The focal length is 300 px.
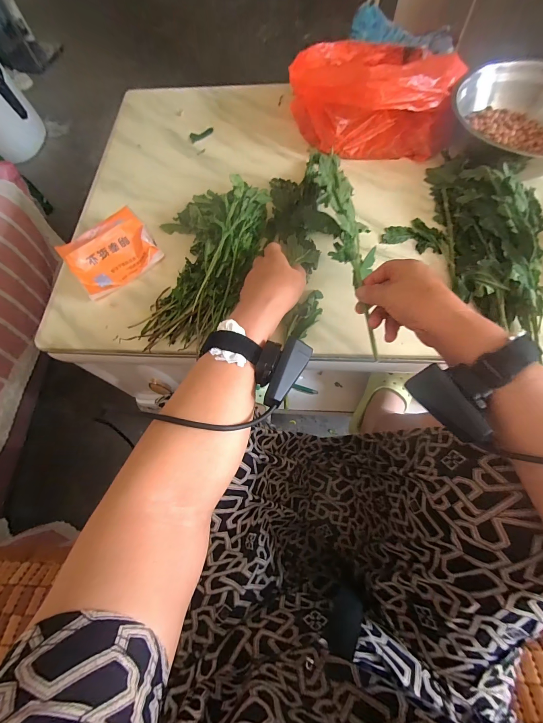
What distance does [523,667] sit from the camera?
0.40 metres

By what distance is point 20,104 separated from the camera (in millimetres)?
1379

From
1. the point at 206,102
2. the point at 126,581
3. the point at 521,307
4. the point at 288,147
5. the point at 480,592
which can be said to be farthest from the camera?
the point at 206,102

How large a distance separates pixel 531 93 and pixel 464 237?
0.29 metres

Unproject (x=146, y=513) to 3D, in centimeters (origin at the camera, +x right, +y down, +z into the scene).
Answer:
(-8.9, 10.7, 21.5)

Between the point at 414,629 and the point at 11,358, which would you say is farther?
the point at 11,358

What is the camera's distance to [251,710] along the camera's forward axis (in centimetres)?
21.3

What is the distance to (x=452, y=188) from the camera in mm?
499

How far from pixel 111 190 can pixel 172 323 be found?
13.27 inches

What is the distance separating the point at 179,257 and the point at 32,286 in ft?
2.19

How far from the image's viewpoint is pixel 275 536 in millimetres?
427

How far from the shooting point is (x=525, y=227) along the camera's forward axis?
41.3 centimetres

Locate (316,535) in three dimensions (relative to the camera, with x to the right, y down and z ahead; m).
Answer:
(0.073, 0.284, 0.495)

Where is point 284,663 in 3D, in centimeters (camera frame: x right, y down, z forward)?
(1.2, 27.4, 27.6)

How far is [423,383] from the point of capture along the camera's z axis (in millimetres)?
273

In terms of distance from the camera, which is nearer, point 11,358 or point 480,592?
point 480,592

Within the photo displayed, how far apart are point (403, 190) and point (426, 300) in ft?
1.16

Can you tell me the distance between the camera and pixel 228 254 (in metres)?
0.45

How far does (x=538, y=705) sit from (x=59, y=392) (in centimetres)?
123.3

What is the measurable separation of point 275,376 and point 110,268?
1.134 ft

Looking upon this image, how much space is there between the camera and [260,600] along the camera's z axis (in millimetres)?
366

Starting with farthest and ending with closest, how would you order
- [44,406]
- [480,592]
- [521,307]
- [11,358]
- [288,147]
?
[44,406]
[11,358]
[288,147]
[521,307]
[480,592]
